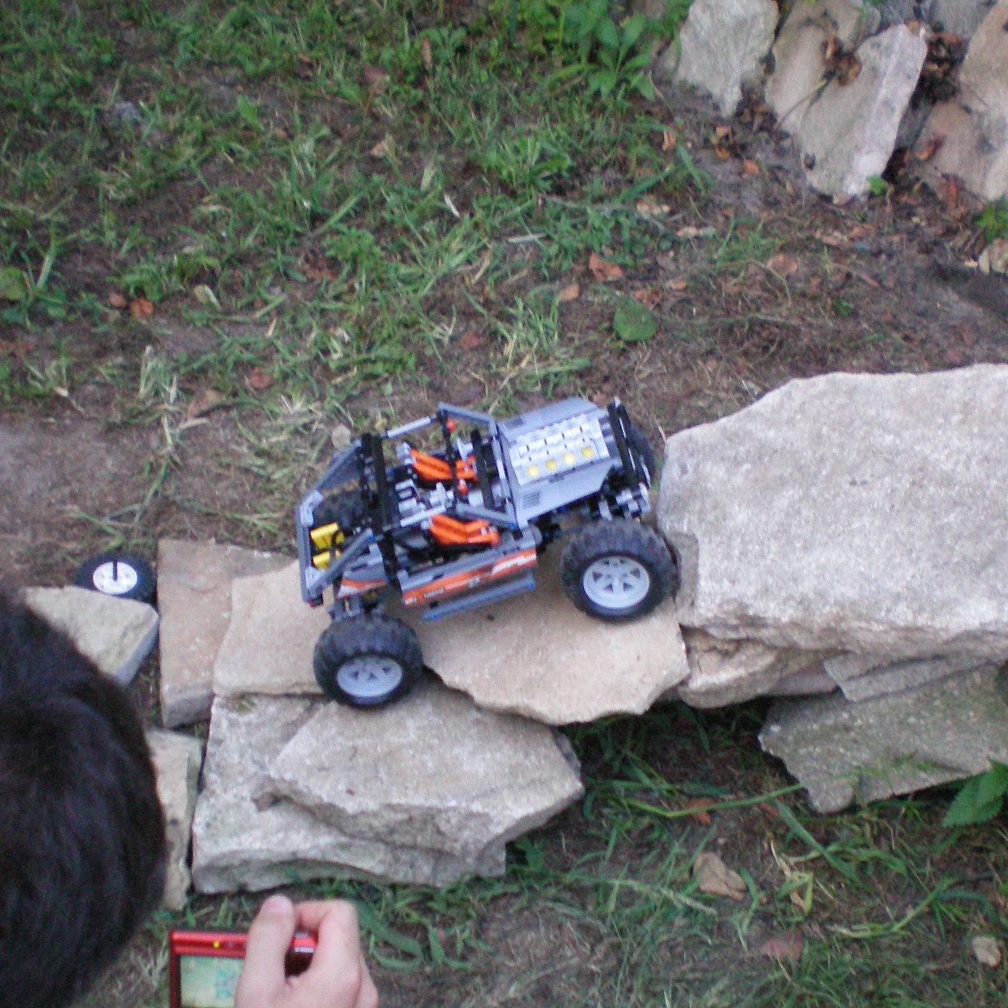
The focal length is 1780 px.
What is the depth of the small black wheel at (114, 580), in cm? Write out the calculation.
Endpoints: (76, 570), (155, 586)
Actual span ≈ 8.0 cm
Span in the image = √((155 - 76)² + (586 - 570)²) = 81 px
Depth = focal length · actual span / span in the image = 1780 · 8.0 / 81 = 175.8 cm
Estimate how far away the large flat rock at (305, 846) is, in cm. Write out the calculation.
Endpoints: (192, 860), (504, 850)
Actual span ≈ 28.0 cm
Span in the image = √((504 - 192)² + (860 - 850)²) = 312 px
Depth = focal length · actual span / span in the image = 1780 · 28.0 / 312 = 159.7 cm
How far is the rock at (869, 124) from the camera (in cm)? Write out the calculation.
Endpoints: (904, 24), (826, 194)
Actual span ≈ 24.0 cm
Span in the image = √((904 - 826)² + (194 - 24)²) = 187 px
Depth = focal length · actual span / span in the image = 1780 · 24.0 / 187 = 228.4 cm
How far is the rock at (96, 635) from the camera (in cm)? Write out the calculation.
Endpoints: (25, 587), (131, 680)
Actual span ≈ 13.5 cm
Span in the image = √((131 - 25)² + (680 - 587)²) = 141 px
Depth = focal length · actual span / span in the image = 1780 · 13.5 / 141 = 170.4 cm
